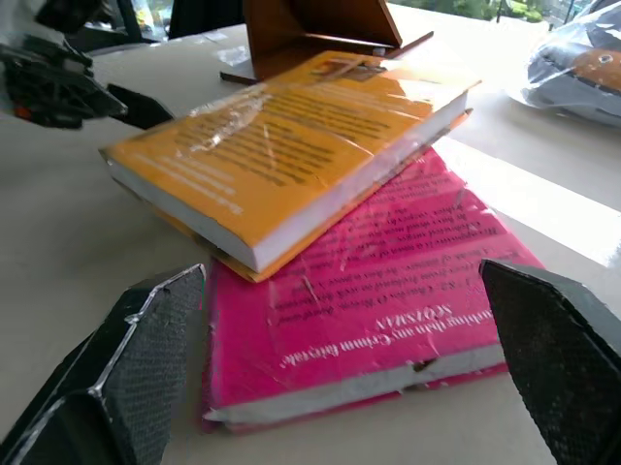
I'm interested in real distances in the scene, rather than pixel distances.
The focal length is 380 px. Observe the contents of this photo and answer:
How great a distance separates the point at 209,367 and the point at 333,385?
0.051m

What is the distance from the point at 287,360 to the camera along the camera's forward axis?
0.154 metres

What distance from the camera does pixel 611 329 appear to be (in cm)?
6.1

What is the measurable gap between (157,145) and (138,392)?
0.214m

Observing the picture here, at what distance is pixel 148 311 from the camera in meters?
0.071

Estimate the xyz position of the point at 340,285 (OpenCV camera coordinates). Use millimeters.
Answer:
(16, 25, 183)

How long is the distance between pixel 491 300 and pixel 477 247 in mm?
105

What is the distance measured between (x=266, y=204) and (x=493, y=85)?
36.5cm

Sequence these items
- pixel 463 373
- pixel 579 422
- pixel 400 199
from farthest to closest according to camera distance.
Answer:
pixel 400 199 → pixel 463 373 → pixel 579 422

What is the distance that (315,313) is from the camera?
0.561 feet

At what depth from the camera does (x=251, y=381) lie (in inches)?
5.87

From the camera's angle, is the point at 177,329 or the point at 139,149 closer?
the point at 177,329

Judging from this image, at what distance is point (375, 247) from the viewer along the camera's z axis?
0.657 ft

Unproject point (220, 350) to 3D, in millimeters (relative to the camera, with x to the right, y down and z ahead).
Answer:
(-36, 50, 161)

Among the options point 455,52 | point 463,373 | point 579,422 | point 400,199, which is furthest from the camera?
point 455,52

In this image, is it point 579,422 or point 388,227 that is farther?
point 388,227

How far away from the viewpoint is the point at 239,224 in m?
0.178

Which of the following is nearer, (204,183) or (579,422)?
(579,422)

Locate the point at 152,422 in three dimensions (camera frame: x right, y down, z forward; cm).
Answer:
(-2.8, 3.5, 6.9)

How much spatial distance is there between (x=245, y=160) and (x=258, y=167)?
0.012 m

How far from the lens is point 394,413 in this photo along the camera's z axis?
161mm

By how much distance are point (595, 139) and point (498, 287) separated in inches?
12.53

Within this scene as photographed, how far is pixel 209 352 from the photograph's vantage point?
0.162 metres
